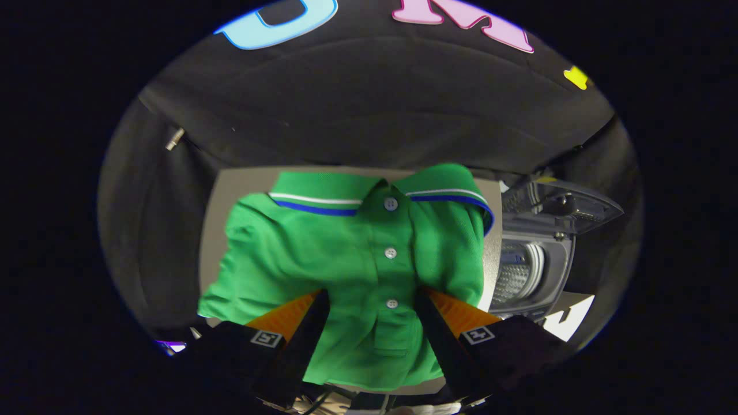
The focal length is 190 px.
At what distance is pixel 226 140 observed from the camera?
523 mm

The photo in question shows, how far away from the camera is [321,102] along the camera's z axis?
1.361ft

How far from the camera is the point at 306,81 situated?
1.084 ft

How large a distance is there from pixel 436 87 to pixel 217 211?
549 millimetres

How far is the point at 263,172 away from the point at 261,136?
49.2cm

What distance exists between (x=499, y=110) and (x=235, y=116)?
83.8 cm

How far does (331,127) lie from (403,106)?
0.238 m

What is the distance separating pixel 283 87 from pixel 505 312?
0.995m

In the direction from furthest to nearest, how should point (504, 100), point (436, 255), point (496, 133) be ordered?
1. point (496, 133)
2. point (504, 100)
3. point (436, 255)

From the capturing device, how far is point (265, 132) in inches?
20.63

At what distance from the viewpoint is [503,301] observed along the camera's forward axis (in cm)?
40.6

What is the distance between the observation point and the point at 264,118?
454 millimetres

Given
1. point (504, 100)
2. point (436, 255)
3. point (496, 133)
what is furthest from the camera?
point (496, 133)

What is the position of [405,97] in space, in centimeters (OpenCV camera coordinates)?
(7.8, -33.5, 38.3)

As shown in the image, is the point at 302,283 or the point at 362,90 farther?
the point at 362,90

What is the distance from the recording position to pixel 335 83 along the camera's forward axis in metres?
0.345

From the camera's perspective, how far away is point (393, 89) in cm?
35.9

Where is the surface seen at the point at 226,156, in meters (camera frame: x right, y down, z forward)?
(-0.702, -0.299, 0.626)

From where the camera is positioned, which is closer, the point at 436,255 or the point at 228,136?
the point at 436,255

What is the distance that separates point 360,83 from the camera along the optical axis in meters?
0.347

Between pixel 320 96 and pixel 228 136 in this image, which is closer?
pixel 320 96

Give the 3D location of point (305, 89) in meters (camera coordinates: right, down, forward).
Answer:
(-0.182, -0.370, 0.357)

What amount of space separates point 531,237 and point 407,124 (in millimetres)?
510
